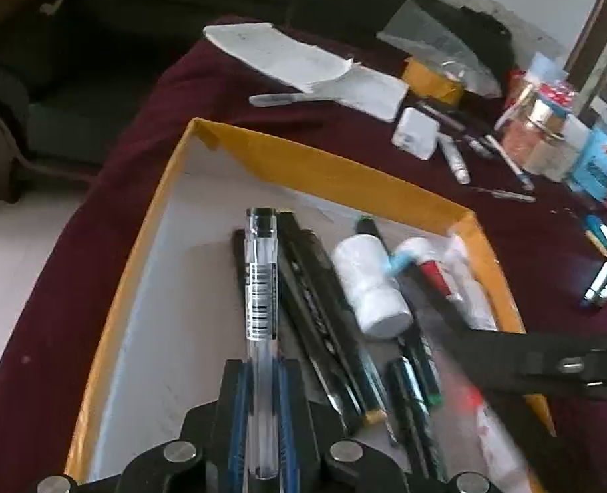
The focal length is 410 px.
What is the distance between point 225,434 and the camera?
83 millimetres

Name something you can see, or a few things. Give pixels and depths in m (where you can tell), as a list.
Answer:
- clear pen [262, 283]
- maroon tablecloth [547, 243]: 0.426 m
- yellow-rimmed tray [162, 202]
- dark sofa [174, 4]: 1.255 m
- white bottle [371, 283]: 0.227 m

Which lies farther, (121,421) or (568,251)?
(568,251)

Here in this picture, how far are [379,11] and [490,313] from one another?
4.861ft

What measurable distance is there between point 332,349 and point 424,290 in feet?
0.221

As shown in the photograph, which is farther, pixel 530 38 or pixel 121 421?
pixel 530 38

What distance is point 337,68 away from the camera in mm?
554

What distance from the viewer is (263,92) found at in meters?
0.427

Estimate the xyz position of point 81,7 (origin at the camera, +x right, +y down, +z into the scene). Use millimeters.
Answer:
(-790, -907, 1172)

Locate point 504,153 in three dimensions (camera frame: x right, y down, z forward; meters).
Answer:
(0.308, -0.143, 0.562)

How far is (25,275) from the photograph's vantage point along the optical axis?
36.53 inches

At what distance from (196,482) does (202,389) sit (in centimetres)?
10.9

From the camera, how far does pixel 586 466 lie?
0.219m

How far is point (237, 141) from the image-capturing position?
0.273 m

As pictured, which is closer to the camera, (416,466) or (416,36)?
(416,466)

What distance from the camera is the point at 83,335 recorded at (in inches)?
6.87

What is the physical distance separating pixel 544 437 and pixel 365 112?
0.403m

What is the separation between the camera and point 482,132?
60.0 cm
